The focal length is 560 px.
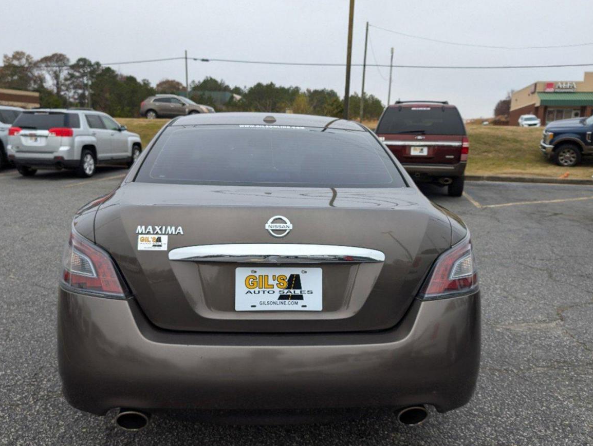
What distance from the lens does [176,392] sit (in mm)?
2096

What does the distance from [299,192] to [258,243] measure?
0.44m

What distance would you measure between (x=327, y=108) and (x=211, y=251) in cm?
5613

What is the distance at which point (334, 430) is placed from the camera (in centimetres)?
285

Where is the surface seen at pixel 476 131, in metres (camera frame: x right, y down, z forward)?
(7.86, -4.01, 25.01)

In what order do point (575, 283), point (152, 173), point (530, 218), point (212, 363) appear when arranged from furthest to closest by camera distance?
point (530, 218) → point (575, 283) → point (152, 173) → point (212, 363)

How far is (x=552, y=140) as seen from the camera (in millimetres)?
18118

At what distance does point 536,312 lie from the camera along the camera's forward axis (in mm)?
4719

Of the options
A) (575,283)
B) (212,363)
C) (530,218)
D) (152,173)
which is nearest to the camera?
(212,363)

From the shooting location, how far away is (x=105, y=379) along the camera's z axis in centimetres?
213

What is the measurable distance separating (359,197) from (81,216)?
4.00ft

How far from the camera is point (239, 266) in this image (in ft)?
7.05

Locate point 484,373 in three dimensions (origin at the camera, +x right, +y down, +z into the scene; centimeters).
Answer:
(118, 94, 353)

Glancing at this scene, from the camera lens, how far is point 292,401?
2.12 meters

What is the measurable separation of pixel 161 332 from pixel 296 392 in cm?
57

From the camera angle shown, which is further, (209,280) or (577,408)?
(577,408)

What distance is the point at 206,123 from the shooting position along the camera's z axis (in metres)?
3.38

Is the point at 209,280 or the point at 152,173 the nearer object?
the point at 209,280

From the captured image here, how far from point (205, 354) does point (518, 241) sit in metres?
6.42

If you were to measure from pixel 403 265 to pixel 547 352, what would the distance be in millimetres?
2250

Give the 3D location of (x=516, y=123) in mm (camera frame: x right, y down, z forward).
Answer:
(29979, -13549, 78157)

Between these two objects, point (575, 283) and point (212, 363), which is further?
point (575, 283)

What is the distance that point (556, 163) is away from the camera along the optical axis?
60.9 feet
